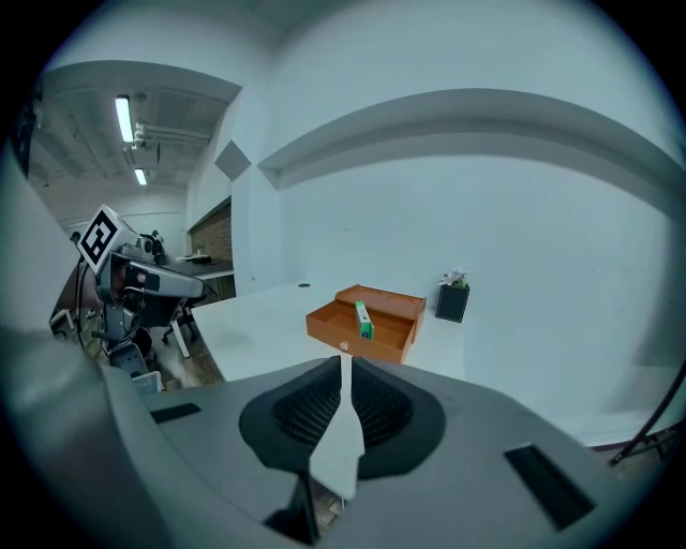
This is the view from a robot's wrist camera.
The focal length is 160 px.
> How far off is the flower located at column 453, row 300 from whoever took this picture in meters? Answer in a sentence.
In this image, the depth of the flower located at column 453, row 300 is roughly 0.487 meters.
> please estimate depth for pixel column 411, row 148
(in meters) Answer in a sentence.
In camera coordinates, pixel column 411, row 148 has a depth of 0.531 meters.
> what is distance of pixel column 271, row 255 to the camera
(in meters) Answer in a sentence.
By my estimate, pixel column 271, row 255 is 1.115 meters from the camera.
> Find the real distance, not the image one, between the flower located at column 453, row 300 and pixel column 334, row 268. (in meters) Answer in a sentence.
The distance of the flower located at column 453, row 300 from pixel column 334, row 268 is about 0.574 meters.
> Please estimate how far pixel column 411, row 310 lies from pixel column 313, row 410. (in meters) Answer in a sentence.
Pixel column 411, row 310 and pixel column 313, row 410 sit about 0.394 meters from each other.
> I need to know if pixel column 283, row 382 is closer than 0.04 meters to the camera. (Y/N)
N
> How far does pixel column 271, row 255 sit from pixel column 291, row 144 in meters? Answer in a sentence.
A straight line from pixel column 291, row 144 to pixel column 271, row 255 would be 0.735 meters long.
